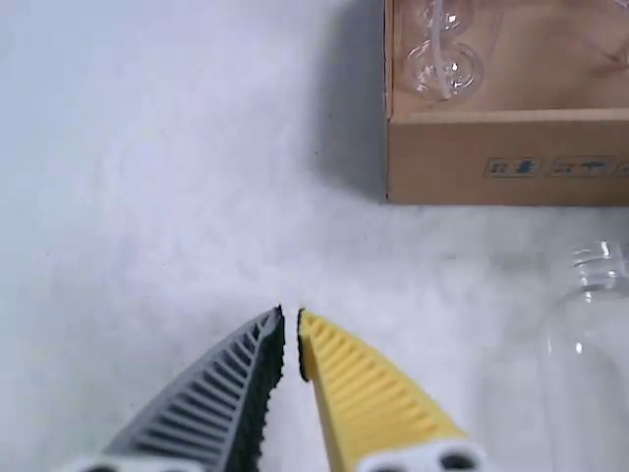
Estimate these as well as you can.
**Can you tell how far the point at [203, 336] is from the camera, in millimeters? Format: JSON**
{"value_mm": 183}

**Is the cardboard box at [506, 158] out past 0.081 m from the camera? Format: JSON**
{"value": true}

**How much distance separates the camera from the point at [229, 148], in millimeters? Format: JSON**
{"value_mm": 230}

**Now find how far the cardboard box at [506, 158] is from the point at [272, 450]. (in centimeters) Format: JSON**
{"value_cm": 13.6}

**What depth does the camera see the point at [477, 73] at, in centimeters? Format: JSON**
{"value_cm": 22.5}

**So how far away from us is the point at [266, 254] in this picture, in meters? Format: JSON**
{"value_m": 0.198}

